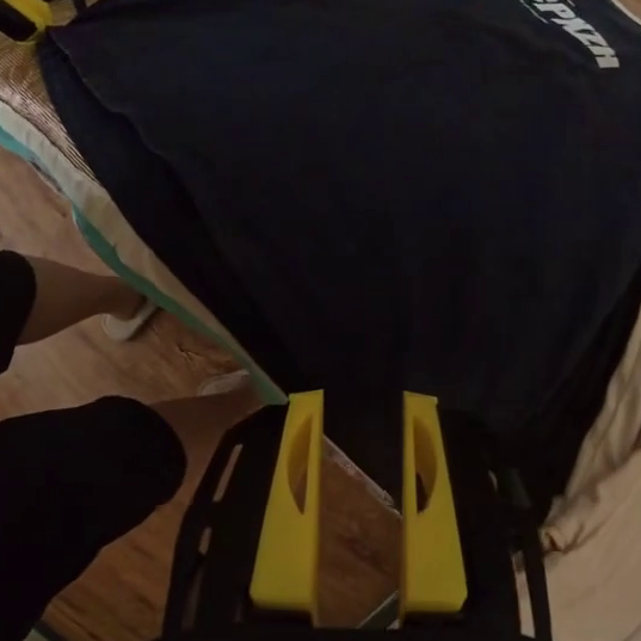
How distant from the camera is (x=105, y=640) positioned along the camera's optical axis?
773mm

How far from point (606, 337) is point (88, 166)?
45.9cm

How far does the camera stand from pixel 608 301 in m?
0.239

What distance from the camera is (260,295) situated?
231 millimetres

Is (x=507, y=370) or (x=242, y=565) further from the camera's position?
(x=507, y=370)

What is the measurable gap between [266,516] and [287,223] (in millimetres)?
197

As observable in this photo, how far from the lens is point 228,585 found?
0.052 m

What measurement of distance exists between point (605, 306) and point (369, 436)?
0.800 feet

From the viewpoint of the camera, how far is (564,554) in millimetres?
150

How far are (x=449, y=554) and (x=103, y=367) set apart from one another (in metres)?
1.010

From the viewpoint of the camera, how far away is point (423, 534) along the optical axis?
61mm

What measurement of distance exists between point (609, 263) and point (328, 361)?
27.2 cm

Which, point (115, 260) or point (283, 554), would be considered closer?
point (283, 554)

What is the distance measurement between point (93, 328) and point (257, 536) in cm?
101.4

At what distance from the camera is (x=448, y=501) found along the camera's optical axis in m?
0.068

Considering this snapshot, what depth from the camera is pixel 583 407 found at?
220mm

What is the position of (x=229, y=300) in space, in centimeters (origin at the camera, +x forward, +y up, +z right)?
(23.2, 1.5, -6.2)

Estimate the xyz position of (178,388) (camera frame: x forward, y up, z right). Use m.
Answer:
(0.818, -0.160, -0.368)

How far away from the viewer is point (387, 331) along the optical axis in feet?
0.763

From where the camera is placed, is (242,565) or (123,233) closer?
(242,565)

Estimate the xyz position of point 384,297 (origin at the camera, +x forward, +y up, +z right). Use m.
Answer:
(0.232, 0.016, 0.044)
